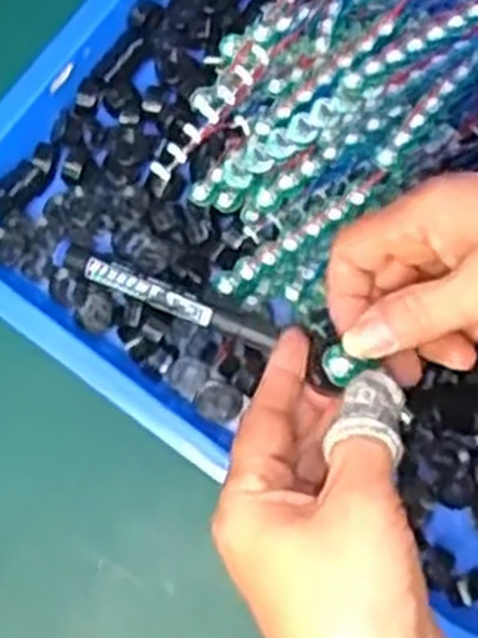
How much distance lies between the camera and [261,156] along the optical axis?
1.678ft

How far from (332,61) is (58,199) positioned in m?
0.164

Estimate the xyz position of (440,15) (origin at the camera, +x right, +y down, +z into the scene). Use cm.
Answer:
(10.7, -16.2, 53.2)

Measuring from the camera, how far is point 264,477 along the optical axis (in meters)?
0.361

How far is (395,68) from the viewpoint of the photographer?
0.515 metres

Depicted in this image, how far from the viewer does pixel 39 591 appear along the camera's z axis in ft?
1.730

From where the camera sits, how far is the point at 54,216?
54.6 centimetres

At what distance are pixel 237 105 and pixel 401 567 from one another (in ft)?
0.921

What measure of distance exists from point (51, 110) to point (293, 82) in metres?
0.135

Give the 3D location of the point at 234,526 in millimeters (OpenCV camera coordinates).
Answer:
(-2, 67, 346)

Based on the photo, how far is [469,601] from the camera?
0.519 metres

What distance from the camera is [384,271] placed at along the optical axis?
0.415 meters

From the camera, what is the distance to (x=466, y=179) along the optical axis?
0.377 m

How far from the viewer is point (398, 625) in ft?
1.055

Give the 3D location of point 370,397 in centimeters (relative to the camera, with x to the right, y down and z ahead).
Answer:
(4.8, 2.8, 38.1)

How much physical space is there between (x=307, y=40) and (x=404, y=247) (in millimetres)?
179

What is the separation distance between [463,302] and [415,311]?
2.3cm
